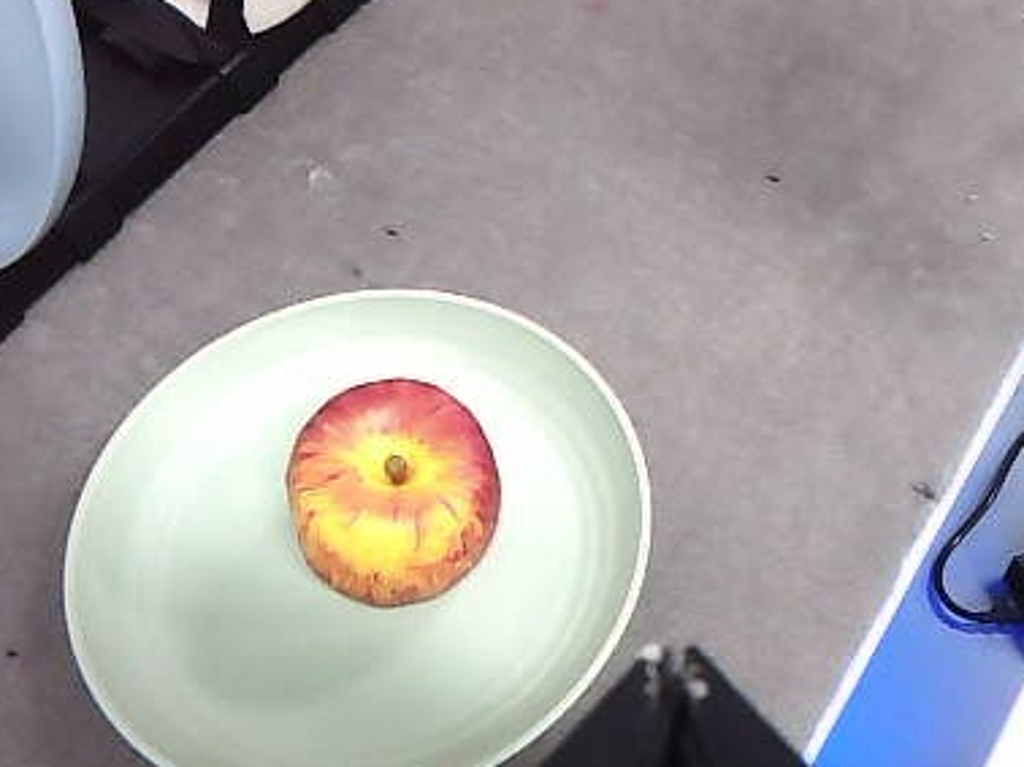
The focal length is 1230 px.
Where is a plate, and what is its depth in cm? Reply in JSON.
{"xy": [293, 697], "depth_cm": 41.8}
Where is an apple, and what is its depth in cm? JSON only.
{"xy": [391, 472], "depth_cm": 39.9}
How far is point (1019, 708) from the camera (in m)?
0.411
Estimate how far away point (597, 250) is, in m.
0.513
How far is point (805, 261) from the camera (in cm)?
50.8
